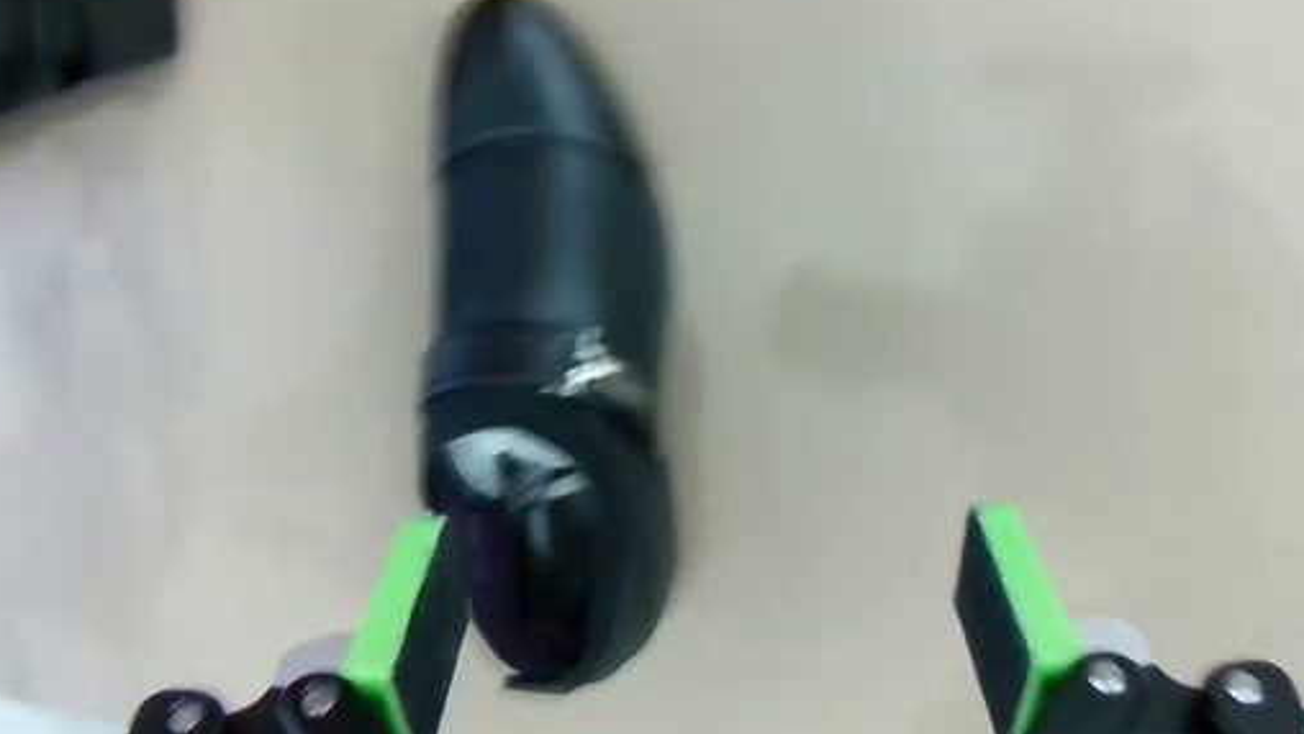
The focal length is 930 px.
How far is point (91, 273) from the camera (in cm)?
45.5
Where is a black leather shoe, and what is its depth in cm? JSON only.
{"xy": [548, 478], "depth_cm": 31.4}
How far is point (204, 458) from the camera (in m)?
0.45
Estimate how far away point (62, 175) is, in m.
0.45
